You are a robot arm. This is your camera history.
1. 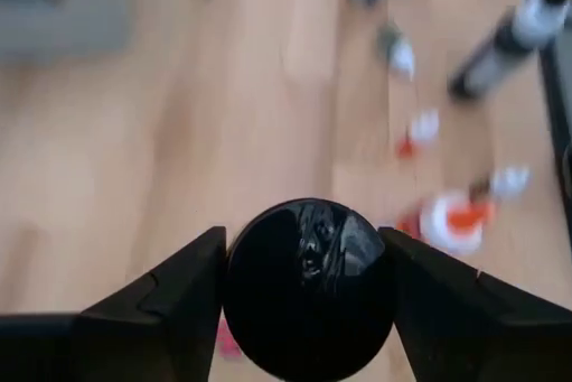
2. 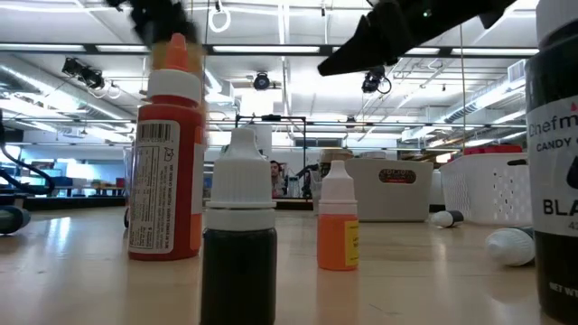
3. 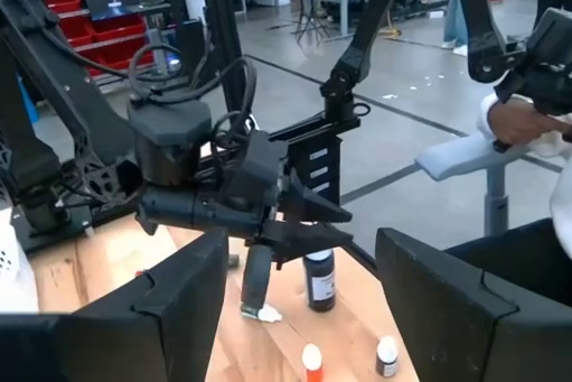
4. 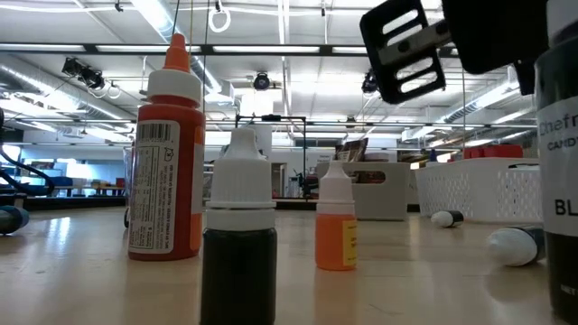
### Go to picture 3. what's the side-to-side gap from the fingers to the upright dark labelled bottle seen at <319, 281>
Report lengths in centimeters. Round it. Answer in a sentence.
The left/right displacement of the upright dark labelled bottle seen at <319, 281> relative to the tool tip is 4 cm to the right.

